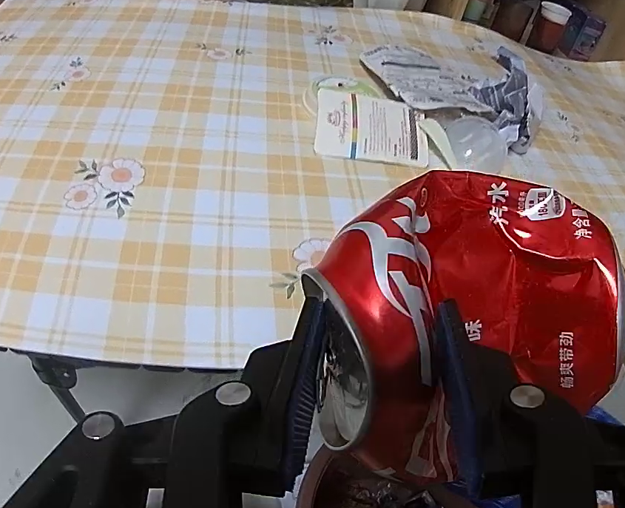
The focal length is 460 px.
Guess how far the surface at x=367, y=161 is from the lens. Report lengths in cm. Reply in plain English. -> Along the camera's viewing axis, the surface at x=367, y=161 is 40.3 cm out.
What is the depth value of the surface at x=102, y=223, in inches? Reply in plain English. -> Measured from the camera, the surface at x=102, y=223 is 12.0 in away.
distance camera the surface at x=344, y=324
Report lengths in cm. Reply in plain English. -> The surface at x=344, y=324 has a depth from the camera of 10.6 cm.
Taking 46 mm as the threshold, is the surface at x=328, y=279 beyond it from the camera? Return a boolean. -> true
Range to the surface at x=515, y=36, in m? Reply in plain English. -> Along the camera's viewing axis, the surface at x=515, y=36 is 0.762 m out.
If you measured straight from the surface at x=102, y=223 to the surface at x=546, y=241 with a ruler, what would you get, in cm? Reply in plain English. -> The distance from the surface at x=102, y=223 to the surface at x=546, y=241 is 29.0 cm.
